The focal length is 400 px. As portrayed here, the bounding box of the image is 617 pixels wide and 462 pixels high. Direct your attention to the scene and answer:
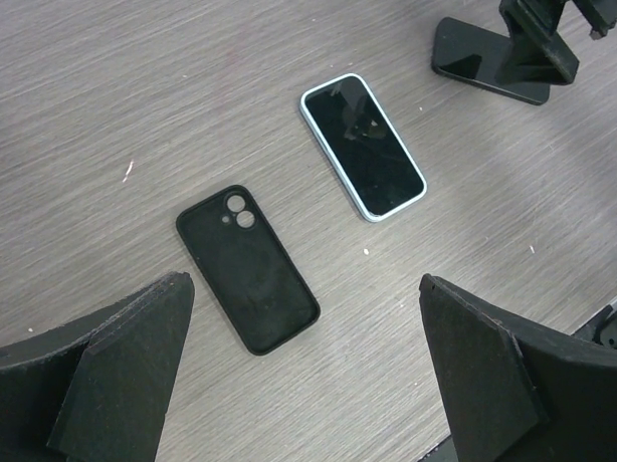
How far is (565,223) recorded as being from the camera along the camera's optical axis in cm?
43.0

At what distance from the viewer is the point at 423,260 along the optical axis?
1.304 feet

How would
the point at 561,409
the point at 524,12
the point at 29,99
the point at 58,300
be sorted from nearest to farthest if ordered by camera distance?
the point at 561,409, the point at 524,12, the point at 58,300, the point at 29,99

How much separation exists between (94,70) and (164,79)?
65 mm

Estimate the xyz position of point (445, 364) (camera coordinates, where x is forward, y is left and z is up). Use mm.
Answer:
(121, -43, -41)

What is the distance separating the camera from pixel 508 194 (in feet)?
1.399

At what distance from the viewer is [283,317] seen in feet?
1.191

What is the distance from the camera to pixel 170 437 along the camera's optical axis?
33.3 centimetres

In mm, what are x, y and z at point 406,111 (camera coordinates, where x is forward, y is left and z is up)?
(427, -106, 129)

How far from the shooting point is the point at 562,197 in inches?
17.16

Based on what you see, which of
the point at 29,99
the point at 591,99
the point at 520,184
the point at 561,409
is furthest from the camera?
the point at 591,99

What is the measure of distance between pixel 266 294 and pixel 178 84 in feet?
0.740

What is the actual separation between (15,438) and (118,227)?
326mm

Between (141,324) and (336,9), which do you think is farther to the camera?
(336,9)

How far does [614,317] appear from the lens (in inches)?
16.26

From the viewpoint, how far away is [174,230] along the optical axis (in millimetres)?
367

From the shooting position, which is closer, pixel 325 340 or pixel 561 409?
pixel 561 409

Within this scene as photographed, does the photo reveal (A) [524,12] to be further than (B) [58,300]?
No

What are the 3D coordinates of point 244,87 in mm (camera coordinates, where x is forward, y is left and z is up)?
(404, 65, 146)

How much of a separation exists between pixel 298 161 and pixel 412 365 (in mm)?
228

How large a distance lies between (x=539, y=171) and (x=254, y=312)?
13.73 inches

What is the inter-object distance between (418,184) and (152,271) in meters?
0.270

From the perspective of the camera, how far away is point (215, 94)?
1.305 ft
